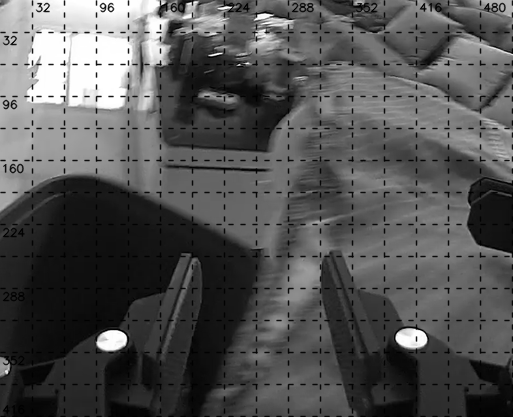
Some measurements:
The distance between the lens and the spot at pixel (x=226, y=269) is 27.8cm.
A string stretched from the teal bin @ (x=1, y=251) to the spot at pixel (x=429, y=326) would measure 26.7cm.
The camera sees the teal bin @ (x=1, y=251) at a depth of 23.8cm.
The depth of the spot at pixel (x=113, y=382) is 7.0cm.
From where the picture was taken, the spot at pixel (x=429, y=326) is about 17.8cm away.
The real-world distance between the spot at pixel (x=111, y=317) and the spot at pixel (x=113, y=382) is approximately 27.2cm.
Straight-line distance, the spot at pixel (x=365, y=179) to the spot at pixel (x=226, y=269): 11.2cm.
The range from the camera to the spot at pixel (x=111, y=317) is 31.9cm.
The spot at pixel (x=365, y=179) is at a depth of 25.2cm.
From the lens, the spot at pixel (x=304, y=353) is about 15.8cm away.
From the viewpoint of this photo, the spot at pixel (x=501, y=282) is 22.0cm away.
